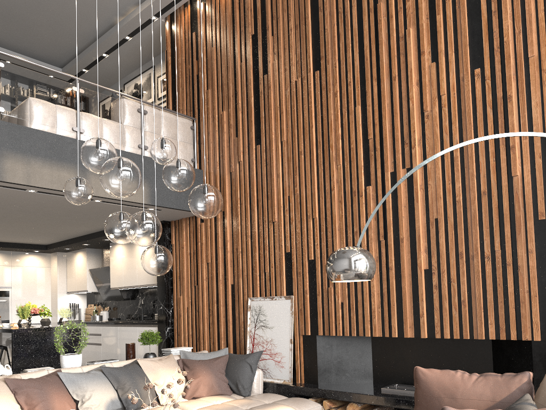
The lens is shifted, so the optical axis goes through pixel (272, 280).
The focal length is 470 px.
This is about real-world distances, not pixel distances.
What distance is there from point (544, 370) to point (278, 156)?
3532 mm

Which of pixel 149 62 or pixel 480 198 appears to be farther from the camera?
pixel 149 62

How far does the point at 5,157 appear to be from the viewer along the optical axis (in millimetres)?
4585

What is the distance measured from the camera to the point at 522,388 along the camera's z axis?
9.54 feet

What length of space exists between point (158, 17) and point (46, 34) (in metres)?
2.14

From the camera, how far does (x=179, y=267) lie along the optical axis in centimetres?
683

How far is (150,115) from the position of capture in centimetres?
597

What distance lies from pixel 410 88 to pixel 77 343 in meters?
5.36

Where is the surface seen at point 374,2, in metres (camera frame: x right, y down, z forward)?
(1.03, -2.81, 4.73)

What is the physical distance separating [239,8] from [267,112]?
1592mm

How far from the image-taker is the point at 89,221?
6.79 m

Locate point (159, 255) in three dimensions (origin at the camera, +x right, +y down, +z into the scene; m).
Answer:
(-0.84, -0.19, 3.45)

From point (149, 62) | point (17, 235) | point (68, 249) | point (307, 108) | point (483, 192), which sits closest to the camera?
point (483, 192)

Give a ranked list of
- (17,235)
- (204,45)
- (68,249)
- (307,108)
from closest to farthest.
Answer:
(307,108)
(204,45)
(17,235)
(68,249)

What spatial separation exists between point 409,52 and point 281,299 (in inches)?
112

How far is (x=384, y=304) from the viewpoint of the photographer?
459 centimetres

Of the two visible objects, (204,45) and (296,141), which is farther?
(204,45)

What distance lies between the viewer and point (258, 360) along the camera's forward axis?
523 centimetres

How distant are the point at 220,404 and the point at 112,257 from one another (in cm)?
461

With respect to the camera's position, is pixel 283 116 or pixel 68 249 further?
pixel 68 249

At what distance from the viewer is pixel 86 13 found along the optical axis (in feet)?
23.7

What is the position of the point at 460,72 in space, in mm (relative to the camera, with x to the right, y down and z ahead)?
(1659, -1846, 4132)

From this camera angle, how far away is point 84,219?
6.58 metres
